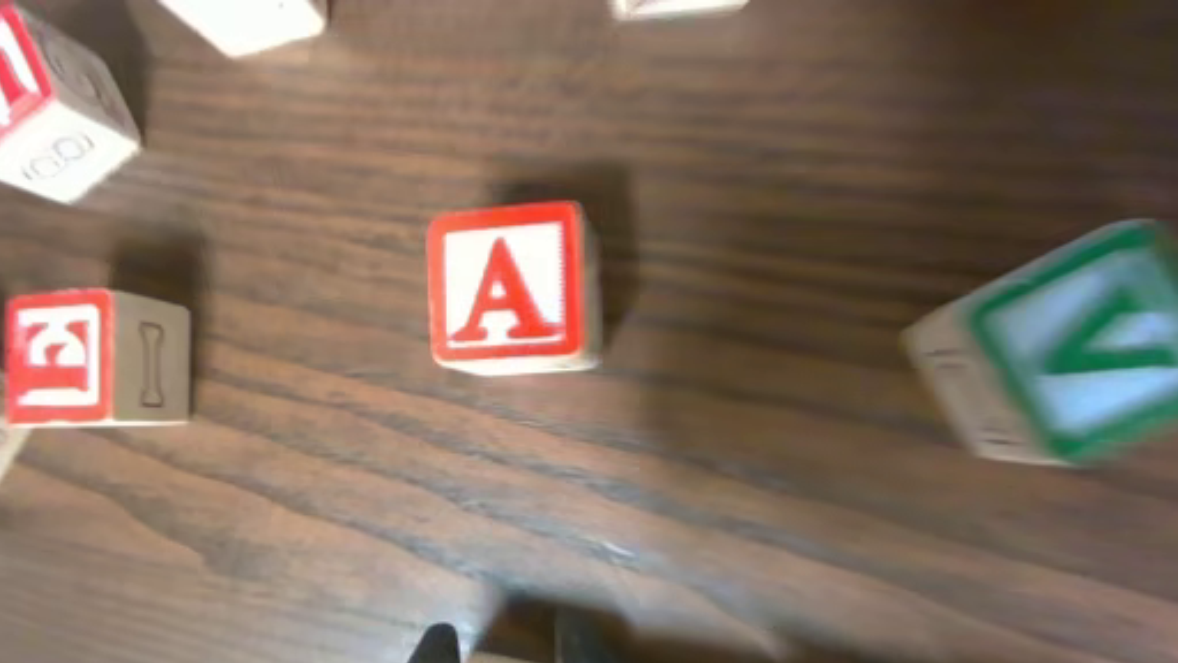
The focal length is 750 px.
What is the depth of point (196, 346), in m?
0.194
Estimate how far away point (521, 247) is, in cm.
14.1
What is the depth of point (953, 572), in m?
0.147
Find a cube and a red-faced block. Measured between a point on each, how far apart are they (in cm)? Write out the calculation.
Cube: pixel (40, 123), depth ≈ 17.5 cm
Red-faced block: pixel (95, 341), depth ≈ 16.6 cm
Difference in the image plane ≈ 5.6 cm
Depth difference = 17.5 − 16.6 = 0.9 cm
Total distance = √(difference in the image plane² + depth difference²) = √(5.6² + 0.9²) = 5.7 cm
